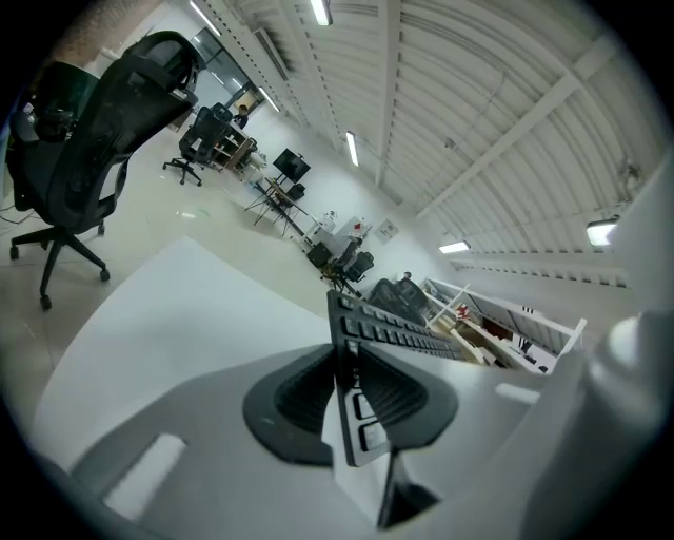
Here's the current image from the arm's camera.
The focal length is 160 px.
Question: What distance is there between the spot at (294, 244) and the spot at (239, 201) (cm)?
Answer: 144.7 centimeters.

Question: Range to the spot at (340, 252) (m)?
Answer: 3.916 meters.

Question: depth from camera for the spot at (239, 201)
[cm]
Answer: 266.4 centimeters.

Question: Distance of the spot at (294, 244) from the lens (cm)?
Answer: 351.7 centimeters.

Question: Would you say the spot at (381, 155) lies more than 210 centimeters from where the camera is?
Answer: Yes.

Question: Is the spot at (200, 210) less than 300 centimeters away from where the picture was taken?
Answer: Yes.

